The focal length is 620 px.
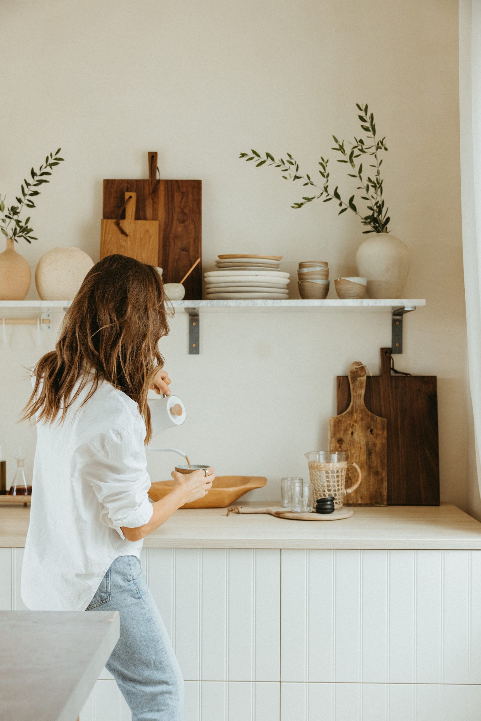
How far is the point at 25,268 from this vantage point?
7.09 ft

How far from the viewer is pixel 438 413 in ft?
7.35

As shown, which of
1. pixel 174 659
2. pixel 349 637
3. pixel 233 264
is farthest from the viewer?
pixel 233 264

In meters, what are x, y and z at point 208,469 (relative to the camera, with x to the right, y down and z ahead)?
(-0.09, 0.30, 1.73)

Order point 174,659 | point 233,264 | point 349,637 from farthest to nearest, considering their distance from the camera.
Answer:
point 233,264 > point 349,637 > point 174,659

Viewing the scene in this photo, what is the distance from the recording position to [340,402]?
7.32 ft

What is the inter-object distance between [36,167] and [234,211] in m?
0.76

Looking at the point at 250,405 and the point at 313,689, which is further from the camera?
the point at 250,405

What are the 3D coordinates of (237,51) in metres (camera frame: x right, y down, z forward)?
(-0.01, -1.14, 2.29)

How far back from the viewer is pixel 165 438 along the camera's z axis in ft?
7.49

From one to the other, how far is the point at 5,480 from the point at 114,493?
1065 millimetres

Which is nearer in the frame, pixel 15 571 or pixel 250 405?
pixel 15 571

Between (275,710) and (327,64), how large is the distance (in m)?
2.13

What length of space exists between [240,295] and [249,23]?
1045 mm

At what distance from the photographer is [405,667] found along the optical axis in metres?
1.70

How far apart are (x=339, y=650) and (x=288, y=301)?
1.05 meters

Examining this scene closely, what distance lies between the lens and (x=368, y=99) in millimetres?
2271

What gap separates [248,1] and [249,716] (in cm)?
238

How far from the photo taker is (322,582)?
171 centimetres

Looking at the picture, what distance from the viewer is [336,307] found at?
7.11 feet

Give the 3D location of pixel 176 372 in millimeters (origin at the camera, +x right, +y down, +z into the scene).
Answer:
(-238, 45, 2299)

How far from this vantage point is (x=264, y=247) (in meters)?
2.29

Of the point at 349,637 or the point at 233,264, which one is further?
the point at 233,264
